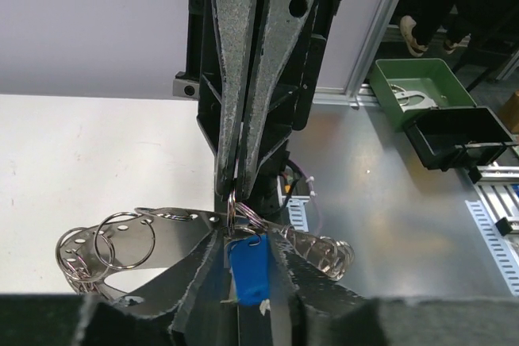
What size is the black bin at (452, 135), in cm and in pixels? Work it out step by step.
Actual size ~ 19.0 cm
Edge pixels: (411, 143), (507, 130)
Size in the image = sqrt((507 - 411)**2 + (143 - 130)**2) = 97 px
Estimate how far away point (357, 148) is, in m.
0.746
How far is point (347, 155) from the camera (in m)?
0.730
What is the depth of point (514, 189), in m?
0.725
